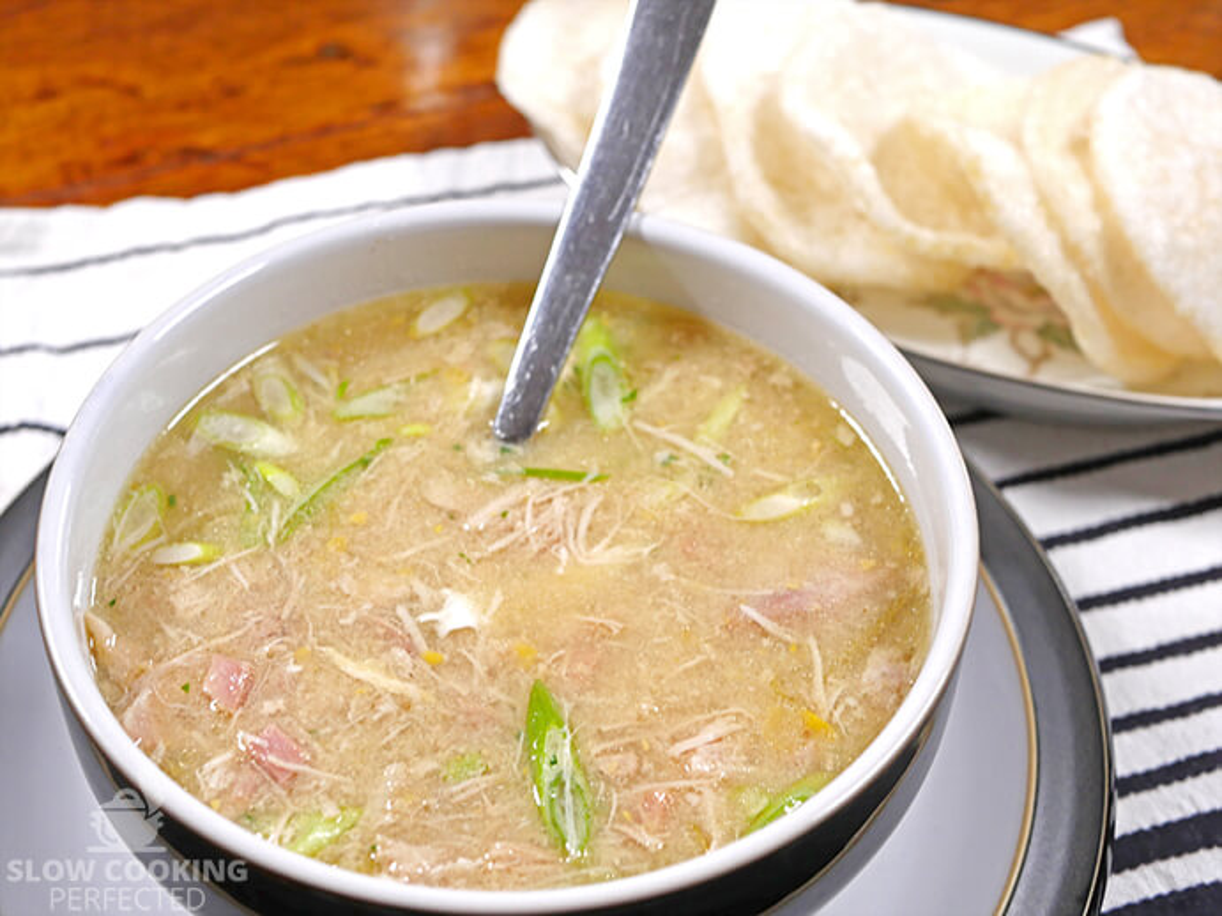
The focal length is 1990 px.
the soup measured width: 13.0 centimeters.
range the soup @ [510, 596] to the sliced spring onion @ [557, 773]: 3.5 centimeters.
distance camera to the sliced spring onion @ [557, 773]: 28.6 centimeters.
